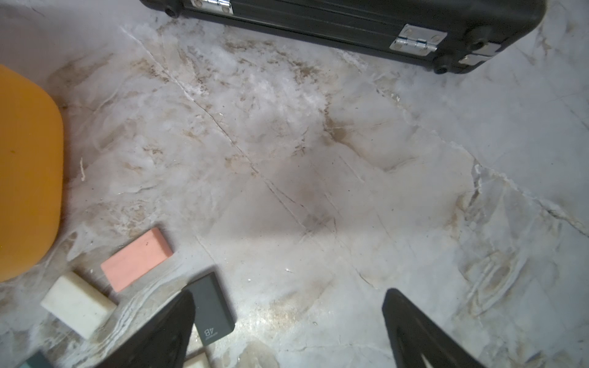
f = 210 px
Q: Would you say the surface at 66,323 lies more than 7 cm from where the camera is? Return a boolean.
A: True
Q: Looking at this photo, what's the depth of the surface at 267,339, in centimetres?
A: It's roughly 16.9 cm from the lens.
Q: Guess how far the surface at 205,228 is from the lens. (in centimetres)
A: That's 17.2 cm.
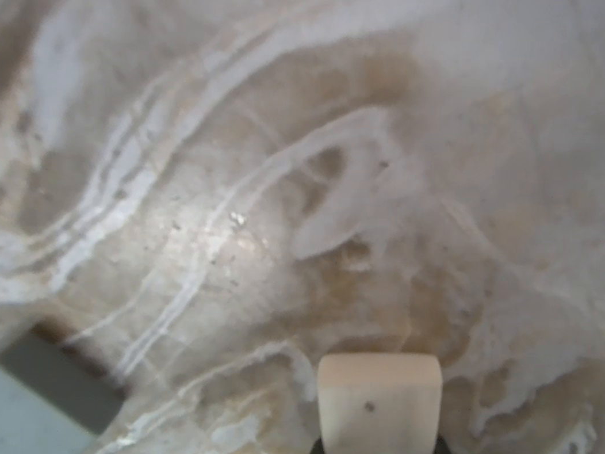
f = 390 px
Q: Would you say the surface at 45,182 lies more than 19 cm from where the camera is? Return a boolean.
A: False
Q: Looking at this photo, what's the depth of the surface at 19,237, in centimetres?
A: It's roughly 8.7 cm from the lens.
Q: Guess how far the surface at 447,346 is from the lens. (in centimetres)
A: That's 7.9 cm.
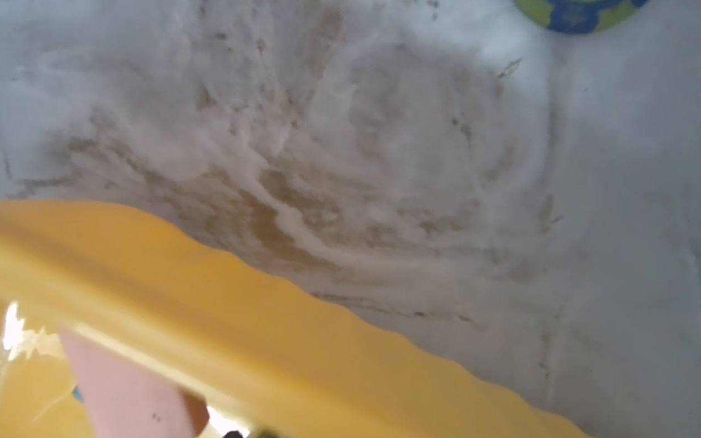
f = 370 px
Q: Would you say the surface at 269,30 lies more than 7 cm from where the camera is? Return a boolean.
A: True
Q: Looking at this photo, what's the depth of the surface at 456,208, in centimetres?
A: It's roughly 10.0 cm from the lens.
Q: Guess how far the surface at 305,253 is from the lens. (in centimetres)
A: That's 10.1 cm.
